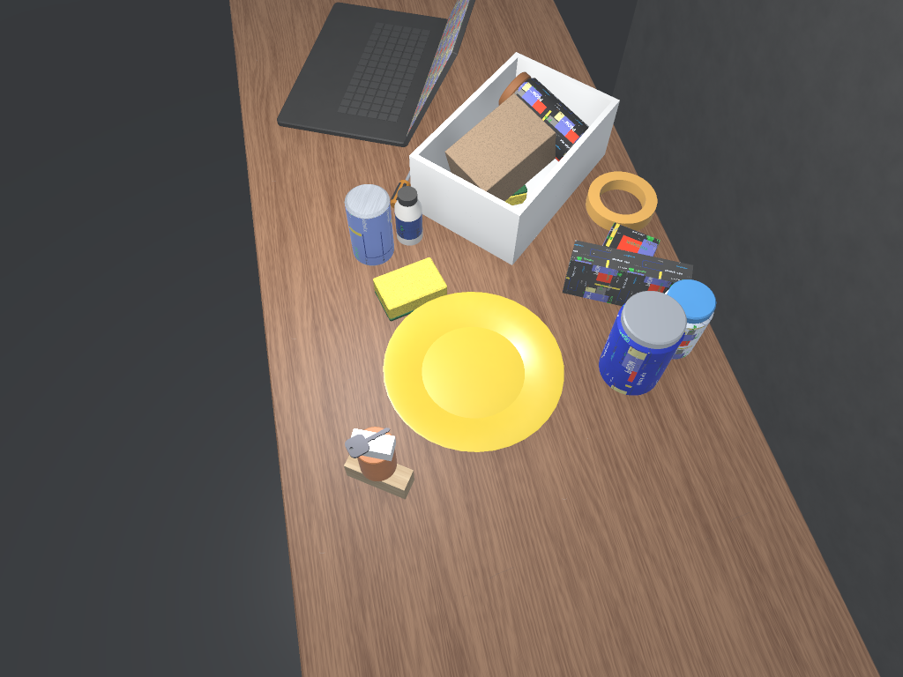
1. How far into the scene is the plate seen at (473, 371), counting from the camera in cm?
approximately 100.6 centimeters
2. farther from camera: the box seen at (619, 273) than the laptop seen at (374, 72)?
no
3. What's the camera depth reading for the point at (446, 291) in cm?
approximately 105.4 centimeters
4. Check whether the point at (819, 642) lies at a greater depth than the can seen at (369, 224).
no
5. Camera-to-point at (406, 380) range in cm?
approximately 99.0 centimeters
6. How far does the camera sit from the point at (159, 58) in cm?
approximately 242.6 centimeters
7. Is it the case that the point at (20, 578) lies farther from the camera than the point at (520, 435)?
yes
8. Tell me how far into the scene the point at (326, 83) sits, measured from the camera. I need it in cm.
approximately 129.9 centimeters
